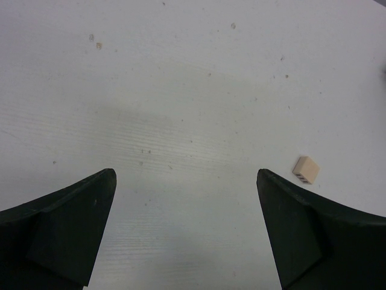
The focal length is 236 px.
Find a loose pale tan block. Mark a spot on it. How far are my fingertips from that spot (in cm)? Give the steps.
Where the fingertips would meet: at (183, 185), depth ≈ 14.8 cm
Loose pale tan block: at (306, 170), depth ≈ 35.0 cm
Ahead = object depth - fingertip depth = 35.0 - 14.8 = 20.2 cm
Right of the fingertips ≈ 17.2 cm
Down from the fingertips ≈ 1.0 cm
Straight-line distance = sqrt(ahead^2 + right^2 + down^2) = sqrt(20.2^2 + 17.2^2 + 1.0^2) = 26.5 cm
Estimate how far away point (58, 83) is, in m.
0.24
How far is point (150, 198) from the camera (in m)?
0.26
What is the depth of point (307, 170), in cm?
35.2
